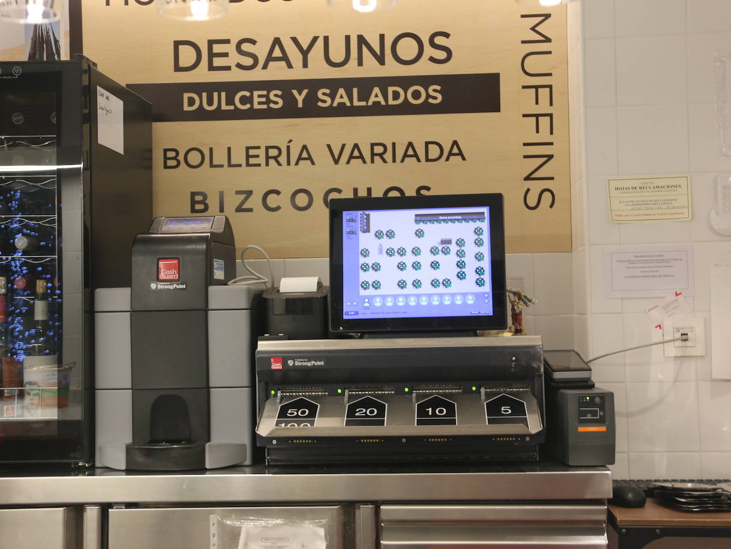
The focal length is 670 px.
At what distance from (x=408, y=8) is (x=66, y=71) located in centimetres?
140

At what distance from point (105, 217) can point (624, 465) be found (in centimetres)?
198

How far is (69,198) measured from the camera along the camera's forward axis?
207 centimetres

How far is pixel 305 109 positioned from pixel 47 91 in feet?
3.32

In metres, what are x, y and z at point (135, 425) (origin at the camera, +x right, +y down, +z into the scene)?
(-0.70, 0.46, 2.02)

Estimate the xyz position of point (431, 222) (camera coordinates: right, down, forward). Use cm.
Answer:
(21, -16, 210)

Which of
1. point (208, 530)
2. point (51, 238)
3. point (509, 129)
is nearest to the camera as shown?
point (208, 530)

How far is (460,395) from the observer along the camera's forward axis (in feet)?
6.58

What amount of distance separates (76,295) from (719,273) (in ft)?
7.01

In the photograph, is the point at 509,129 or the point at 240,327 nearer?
the point at 240,327

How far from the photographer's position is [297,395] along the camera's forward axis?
2.01 meters

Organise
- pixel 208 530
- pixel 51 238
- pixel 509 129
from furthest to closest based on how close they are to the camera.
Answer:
pixel 509 129
pixel 51 238
pixel 208 530

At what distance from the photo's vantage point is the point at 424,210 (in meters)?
2.10

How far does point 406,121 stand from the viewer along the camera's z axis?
109 inches

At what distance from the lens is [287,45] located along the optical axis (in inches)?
110

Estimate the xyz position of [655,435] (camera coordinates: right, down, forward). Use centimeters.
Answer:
(102, 56, 236)

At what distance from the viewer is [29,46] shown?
2793mm

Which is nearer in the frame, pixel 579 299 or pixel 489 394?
pixel 489 394

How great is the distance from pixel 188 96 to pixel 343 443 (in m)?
1.64

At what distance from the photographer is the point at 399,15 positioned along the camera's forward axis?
2786 mm

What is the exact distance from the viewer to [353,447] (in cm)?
194

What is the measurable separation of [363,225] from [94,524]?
3.86 feet

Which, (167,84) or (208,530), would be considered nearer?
(208,530)
